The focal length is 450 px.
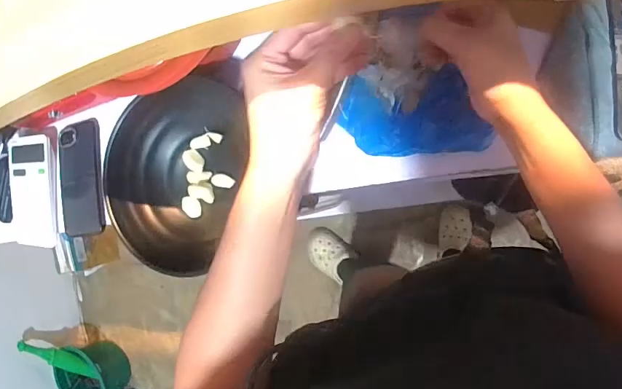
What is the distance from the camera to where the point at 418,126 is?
0.39 metres

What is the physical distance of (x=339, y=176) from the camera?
0.45m

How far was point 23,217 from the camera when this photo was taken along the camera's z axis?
0.58 metres

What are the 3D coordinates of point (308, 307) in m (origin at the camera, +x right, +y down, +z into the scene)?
(-0.011, 0.350, 1.356)

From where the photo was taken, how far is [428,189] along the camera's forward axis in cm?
103.6

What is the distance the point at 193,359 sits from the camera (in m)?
0.33

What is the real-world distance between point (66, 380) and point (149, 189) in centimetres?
158.6

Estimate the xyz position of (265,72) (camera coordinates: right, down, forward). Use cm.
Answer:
(-3.2, -8.4, 29.9)

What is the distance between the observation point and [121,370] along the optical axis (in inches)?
63.72

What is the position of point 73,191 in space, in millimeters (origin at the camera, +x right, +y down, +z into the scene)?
(-323, -9, 544)

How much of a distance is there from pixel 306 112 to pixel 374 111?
0.448 feet

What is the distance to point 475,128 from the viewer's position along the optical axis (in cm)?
37.2

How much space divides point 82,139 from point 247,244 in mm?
365

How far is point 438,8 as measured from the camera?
0.31 m

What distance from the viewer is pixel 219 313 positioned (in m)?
0.32
